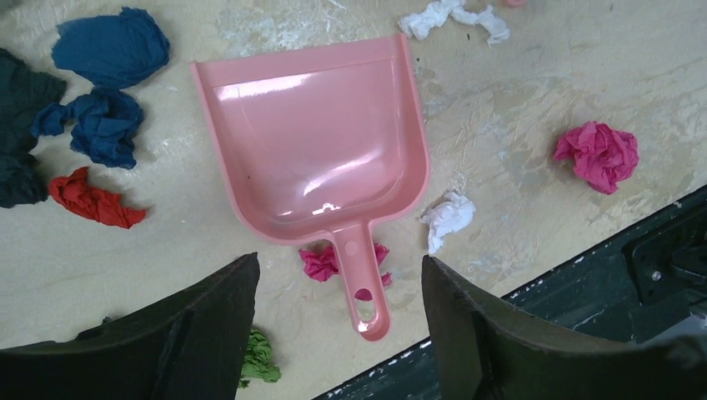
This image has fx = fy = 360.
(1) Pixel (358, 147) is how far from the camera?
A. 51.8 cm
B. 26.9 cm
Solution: B
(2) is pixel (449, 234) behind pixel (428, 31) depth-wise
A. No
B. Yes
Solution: B
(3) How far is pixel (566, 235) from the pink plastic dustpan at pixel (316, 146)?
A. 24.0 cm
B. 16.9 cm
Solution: A
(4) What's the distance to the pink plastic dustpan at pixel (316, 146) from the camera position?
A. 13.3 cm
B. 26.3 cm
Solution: B
